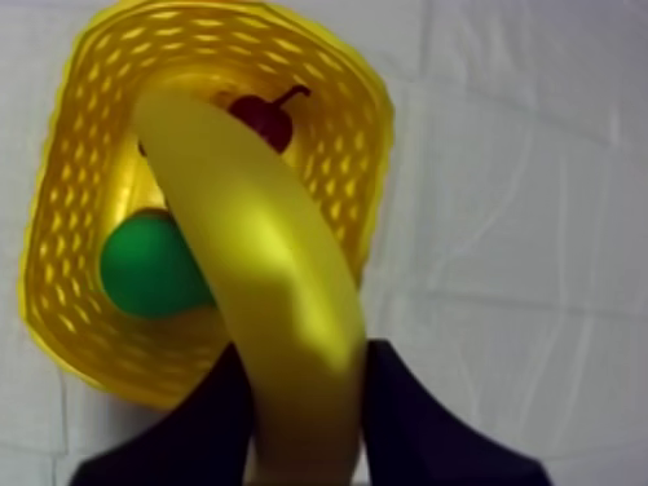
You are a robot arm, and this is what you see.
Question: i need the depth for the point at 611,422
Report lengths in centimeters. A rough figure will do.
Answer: 47

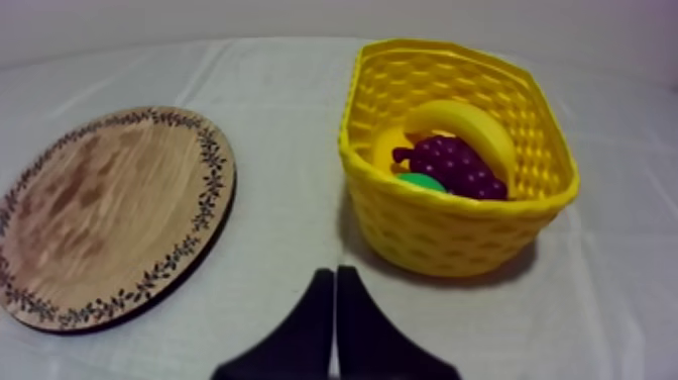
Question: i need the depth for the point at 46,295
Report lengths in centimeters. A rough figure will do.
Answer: 26

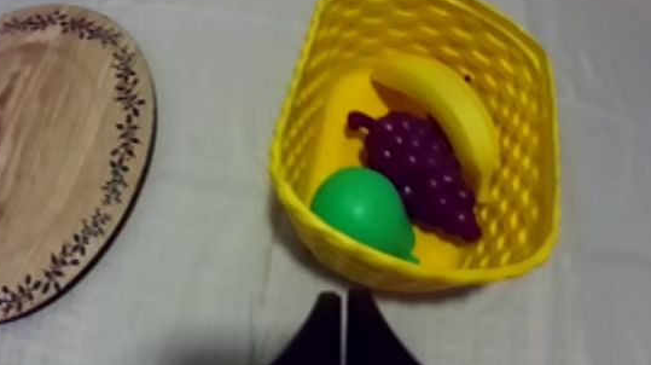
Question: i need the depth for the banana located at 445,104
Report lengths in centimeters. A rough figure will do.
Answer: 32

